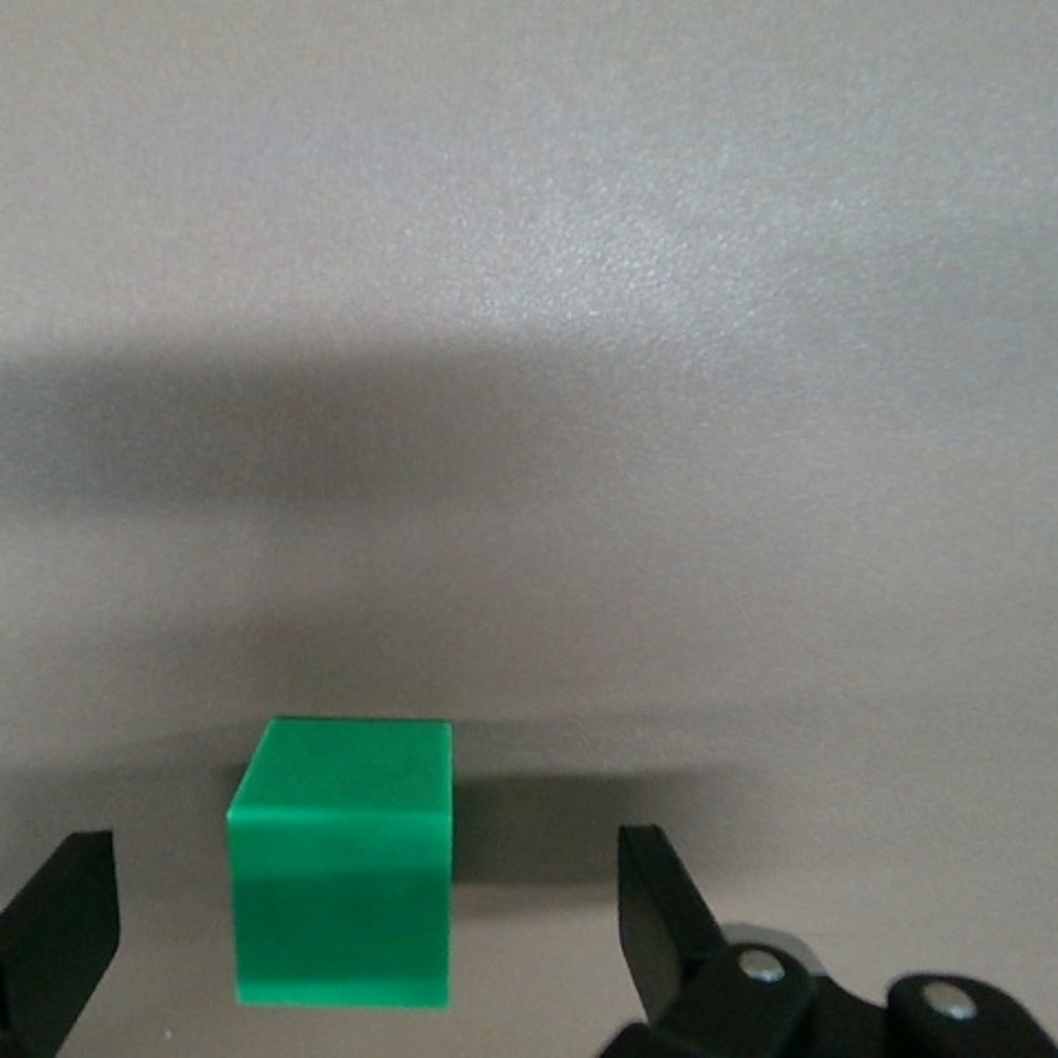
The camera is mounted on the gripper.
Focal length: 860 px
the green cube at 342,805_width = 34 mm.
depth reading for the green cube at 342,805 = 135 mm.
